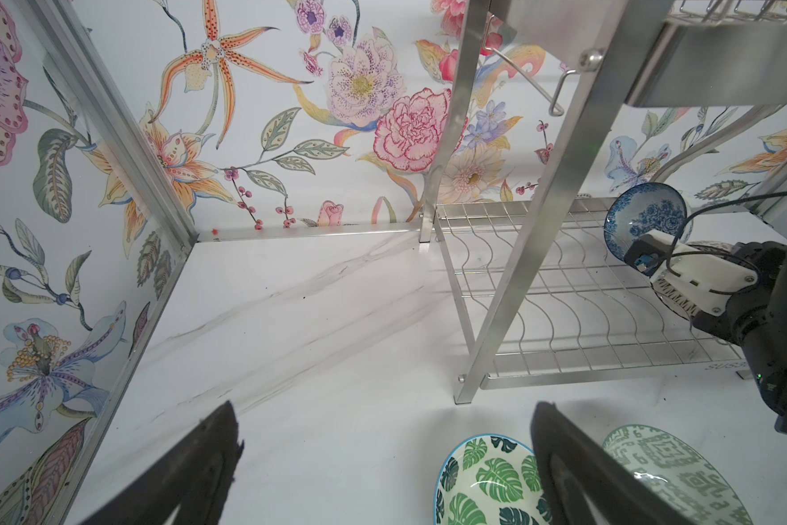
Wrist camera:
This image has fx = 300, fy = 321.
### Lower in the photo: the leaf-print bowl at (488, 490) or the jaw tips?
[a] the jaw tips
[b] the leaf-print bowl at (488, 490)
[b]

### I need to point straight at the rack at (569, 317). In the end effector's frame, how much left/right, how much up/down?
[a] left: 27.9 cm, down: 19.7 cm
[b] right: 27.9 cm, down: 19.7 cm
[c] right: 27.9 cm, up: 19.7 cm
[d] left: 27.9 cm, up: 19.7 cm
[b]

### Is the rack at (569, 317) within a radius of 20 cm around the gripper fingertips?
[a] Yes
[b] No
[b]

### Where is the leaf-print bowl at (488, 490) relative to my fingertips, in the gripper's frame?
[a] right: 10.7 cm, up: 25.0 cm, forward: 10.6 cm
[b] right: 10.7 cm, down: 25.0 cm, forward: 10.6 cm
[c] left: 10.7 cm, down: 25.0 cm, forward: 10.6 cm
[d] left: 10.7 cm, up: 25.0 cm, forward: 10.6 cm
[b]

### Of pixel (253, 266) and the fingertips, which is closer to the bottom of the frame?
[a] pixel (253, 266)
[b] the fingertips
[b]

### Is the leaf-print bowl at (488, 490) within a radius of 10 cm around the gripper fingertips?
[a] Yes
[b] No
[b]

